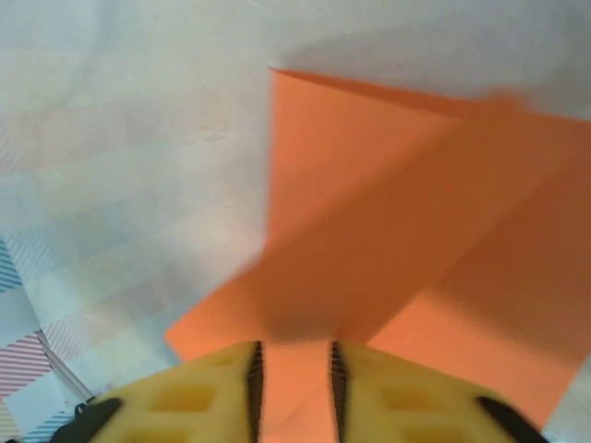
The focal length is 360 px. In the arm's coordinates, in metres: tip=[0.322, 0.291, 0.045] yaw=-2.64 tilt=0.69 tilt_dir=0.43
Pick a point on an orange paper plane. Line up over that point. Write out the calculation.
Orange paper plane: pixel (397, 221)
Where the gripper would land: (351, 309)
Offset right in the picture ≈ 0.010 m
Offset up in the picture ≈ 0.031 m
Picture right, in the arm's axes = (cos(yaw), sin(yaw)) = (cos(-2.64), sin(-2.64)) = (-0.877, -0.481)
Picture up, in the arm's axes = (-sin(yaw), cos(yaw)) = (0.481, -0.877)
Move = offset right × picture right + offset up × picture up = 0.010 × (-0.877, -0.481) + 0.031 × (0.481, -0.877) = (0.006, -0.032) m
Target = tip + move = (0.322, 0.291) + (0.006, -0.032) = (0.328, 0.259) m
Distance to move = √(0.006² + (-0.032)²) = 0.033 m
Lined up before moving (within 0.02 m)? 0.033 ≥ 0.02, so no
